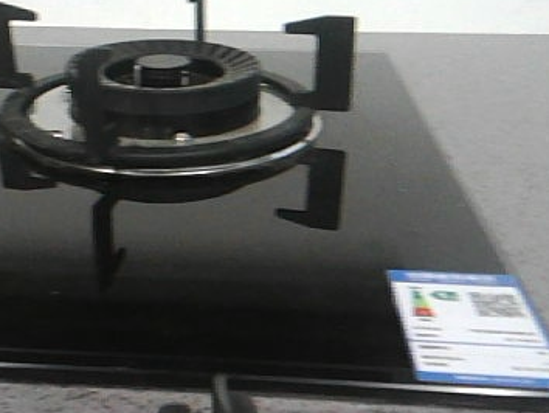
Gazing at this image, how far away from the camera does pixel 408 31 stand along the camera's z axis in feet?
2.325

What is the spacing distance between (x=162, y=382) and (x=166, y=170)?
0.502 feet

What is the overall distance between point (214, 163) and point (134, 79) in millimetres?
93

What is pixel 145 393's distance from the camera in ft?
0.754

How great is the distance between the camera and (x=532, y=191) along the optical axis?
1.286 feet

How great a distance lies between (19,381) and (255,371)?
0.074m

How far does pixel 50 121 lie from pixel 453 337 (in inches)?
10.04

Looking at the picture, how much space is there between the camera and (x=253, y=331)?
25.5 centimetres

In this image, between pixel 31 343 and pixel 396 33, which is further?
pixel 396 33

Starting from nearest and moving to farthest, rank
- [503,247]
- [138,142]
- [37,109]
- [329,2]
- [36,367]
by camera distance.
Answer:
1. [36,367]
2. [503,247]
3. [138,142]
4. [37,109]
5. [329,2]

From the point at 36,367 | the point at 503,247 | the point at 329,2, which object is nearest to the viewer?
the point at 36,367

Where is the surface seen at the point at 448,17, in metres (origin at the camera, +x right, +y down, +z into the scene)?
(0.151, -0.165, 0.707)

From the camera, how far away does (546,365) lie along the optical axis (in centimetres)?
24.5

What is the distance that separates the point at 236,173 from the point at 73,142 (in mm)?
85

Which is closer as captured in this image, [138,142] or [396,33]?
[138,142]

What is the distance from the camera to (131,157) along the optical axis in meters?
0.364

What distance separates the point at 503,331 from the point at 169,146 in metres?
0.186

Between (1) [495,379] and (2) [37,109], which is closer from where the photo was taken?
(1) [495,379]

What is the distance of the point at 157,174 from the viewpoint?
36.1 centimetres

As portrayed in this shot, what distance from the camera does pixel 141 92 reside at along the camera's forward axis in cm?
38.7

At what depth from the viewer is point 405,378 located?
23.6 centimetres

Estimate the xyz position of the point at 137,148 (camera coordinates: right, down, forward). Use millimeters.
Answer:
(-67, -29, 372)

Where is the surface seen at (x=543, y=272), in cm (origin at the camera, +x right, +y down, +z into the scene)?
(10.5, 2.7, 31.6)
